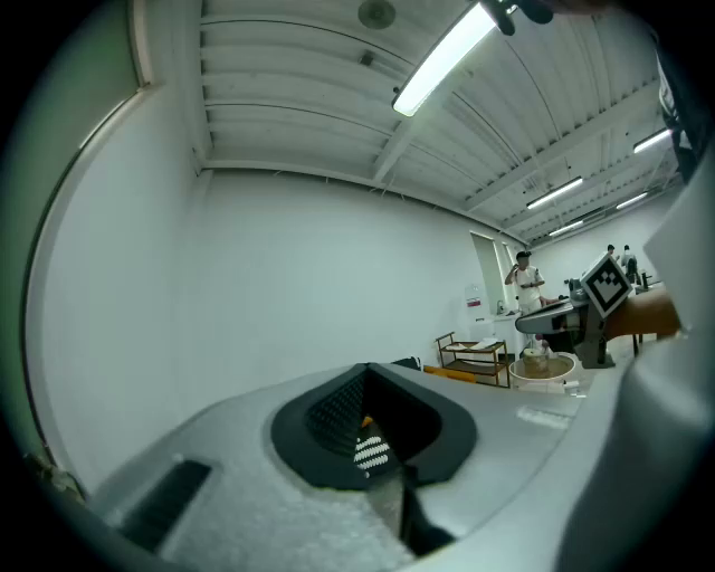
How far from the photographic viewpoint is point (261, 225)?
1386mm

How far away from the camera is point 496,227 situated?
3.13 meters

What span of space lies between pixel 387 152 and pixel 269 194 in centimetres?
128.6

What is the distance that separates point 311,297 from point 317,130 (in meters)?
1.60

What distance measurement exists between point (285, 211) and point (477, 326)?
100.00 inches

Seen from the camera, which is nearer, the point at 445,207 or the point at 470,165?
the point at 470,165

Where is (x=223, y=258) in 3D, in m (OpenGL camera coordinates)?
(-1.175, 0.212, -1.192)

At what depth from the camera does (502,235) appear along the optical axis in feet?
11.68

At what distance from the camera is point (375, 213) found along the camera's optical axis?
6.370ft

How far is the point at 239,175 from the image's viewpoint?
4.500 ft

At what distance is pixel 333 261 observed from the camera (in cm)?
159.0

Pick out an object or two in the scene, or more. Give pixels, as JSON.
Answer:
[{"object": "person", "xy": [524, 285]}]

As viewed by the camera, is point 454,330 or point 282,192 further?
point 454,330

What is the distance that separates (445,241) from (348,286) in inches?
67.57

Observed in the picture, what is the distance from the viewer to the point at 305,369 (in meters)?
1.27

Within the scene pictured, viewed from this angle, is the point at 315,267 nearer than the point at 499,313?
Yes

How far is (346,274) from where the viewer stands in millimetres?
1615

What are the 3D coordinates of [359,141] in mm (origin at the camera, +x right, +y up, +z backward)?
(-32, 1478, -1445)
